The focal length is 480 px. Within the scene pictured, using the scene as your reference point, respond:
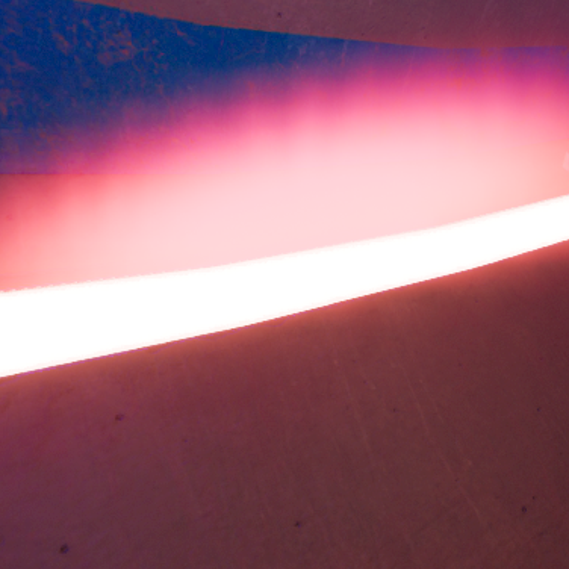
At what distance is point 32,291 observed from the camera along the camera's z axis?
15.2ft

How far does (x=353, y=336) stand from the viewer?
559cm

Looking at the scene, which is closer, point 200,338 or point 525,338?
point 200,338

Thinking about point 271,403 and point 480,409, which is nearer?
point 271,403

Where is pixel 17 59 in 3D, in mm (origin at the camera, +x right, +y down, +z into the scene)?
(-2320, -1963, 4153)

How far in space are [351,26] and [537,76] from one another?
12.9 feet

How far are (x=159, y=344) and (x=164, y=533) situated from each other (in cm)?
157

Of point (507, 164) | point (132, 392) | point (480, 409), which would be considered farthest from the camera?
point (507, 164)

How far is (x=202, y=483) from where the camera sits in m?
4.20

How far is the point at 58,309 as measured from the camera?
15.5 feet

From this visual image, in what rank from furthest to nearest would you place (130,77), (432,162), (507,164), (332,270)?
1. (507,164)
2. (432,162)
3. (332,270)
4. (130,77)

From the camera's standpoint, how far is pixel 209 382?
15.3 feet

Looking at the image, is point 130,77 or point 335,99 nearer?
point 130,77

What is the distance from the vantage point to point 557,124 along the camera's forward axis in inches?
321

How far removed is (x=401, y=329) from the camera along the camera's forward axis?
19.4ft

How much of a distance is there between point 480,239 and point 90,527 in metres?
6.64

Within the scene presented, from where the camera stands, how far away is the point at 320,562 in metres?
4.28

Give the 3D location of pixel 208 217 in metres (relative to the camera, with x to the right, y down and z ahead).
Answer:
(-0.82, -0.74, 5.19)

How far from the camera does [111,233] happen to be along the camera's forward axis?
461 centimetres

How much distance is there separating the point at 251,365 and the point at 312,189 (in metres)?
2.29

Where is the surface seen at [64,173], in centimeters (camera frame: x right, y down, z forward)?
(-203, -104, 446)

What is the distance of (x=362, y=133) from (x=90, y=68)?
3406 millimetres

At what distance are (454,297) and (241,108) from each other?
3697 millimetres
